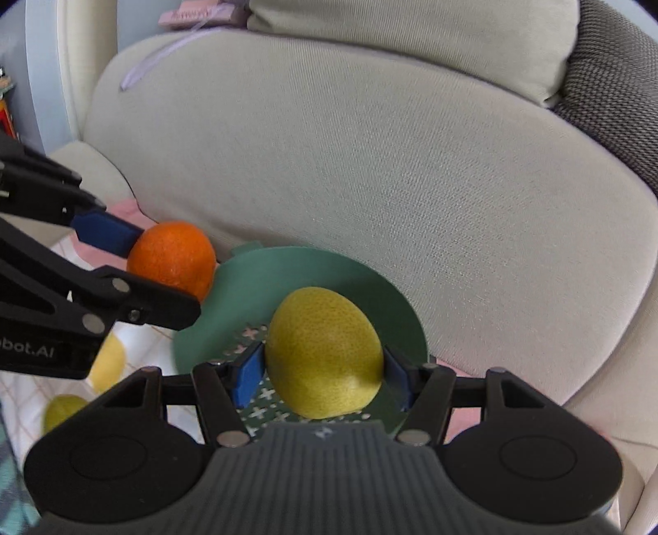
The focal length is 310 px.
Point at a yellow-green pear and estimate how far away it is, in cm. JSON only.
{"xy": [323, 351], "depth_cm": 11.6}
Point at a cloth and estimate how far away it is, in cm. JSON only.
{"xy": [136, 341], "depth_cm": 27.6}
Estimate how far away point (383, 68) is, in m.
0.260
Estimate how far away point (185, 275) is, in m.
0.147
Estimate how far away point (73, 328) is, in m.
0.070
